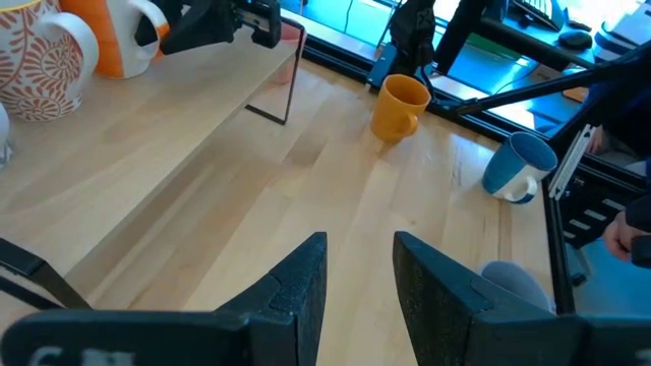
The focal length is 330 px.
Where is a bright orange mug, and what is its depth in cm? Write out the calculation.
Position in the image: (394, 107)
Edges: (383, 139), (412, 79)
Span in pixels = √((412 - 383)² + (139 - 79)²) = 67 px
Real span ≈ 12.4 cm
Distance = focal length × real span / span in pixels = 330 × 12.4 / 67 = 61.1 cm
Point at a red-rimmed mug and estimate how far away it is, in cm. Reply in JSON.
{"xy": [48, 41], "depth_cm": 25.6}
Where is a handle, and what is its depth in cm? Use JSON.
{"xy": [64, 20], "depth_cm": 25.2}
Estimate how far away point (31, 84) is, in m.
0.27
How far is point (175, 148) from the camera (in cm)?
32.0
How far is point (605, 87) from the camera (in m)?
0.60
